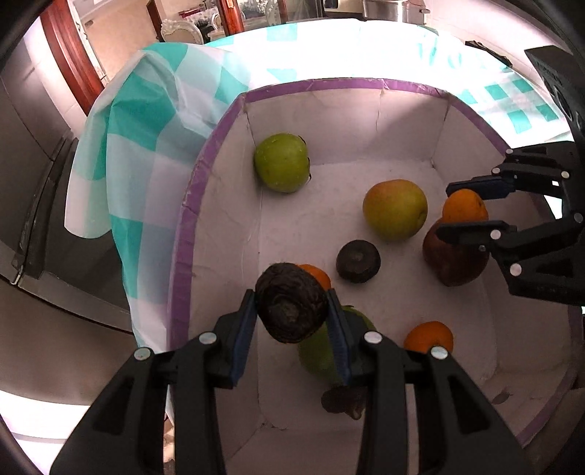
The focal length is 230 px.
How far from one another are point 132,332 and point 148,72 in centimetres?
52.7

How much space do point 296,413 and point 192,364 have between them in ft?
0.470

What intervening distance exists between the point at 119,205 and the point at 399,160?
31.5 centimetres

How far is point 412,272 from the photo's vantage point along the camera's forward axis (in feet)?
0.648

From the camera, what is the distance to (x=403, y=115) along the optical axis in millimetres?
214

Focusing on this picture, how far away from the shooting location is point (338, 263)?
0.192m

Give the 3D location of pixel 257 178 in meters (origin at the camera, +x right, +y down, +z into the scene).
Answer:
(-0.039, -0.071, 0.247)

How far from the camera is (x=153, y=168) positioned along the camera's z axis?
0.453 ft

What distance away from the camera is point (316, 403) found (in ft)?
0.500

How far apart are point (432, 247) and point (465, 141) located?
0.451 feet

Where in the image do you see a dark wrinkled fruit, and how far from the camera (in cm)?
(291, 300), 10.2 cm

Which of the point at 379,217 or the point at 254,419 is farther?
the point at 379,217

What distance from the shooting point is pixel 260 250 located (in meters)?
0.231

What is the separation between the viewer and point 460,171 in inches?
7.91

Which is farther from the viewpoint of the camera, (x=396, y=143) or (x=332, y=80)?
(x=396, y=143)

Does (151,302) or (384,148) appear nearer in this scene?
(151,302)

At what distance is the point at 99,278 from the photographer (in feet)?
1.047

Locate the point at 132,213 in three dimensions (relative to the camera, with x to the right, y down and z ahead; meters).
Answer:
(-0.107, -0.019, 0.125)
